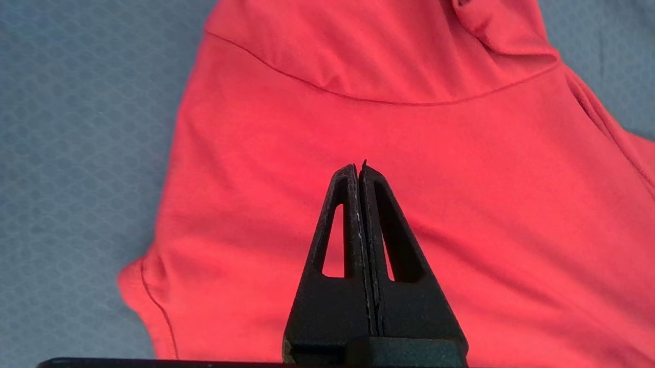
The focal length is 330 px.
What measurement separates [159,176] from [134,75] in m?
0.054

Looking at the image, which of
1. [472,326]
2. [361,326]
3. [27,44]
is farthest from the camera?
[472,326]

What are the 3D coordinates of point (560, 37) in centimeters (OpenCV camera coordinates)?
(14.8, -9.7, 20.9)

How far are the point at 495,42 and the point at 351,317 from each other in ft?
0.591

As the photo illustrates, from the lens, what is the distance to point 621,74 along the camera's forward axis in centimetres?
22.2

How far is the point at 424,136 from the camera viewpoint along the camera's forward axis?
20.1cm

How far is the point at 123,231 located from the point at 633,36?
0.345m

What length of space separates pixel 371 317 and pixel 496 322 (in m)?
0.184

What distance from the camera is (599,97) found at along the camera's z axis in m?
0.221

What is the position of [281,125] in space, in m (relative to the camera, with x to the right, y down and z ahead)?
(-0.026, -0.036, 0.188)

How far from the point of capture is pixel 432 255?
0.211 meters

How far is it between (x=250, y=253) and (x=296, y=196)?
44 millimetres

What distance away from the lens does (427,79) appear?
0.632 feet

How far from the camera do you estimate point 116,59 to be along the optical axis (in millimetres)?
169

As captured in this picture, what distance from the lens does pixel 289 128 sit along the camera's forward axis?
189 millimetres

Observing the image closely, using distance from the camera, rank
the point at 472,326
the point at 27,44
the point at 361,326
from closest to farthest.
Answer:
the point at 361,326
the point at 27,44
the point at 472,326

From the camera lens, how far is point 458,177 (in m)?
0.207

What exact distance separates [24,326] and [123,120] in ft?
0.427

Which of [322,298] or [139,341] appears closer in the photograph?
[322,298]

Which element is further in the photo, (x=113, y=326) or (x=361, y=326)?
(x=113, y=326)

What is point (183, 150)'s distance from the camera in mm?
182

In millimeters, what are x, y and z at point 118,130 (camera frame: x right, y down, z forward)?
(-113, -32, 179)
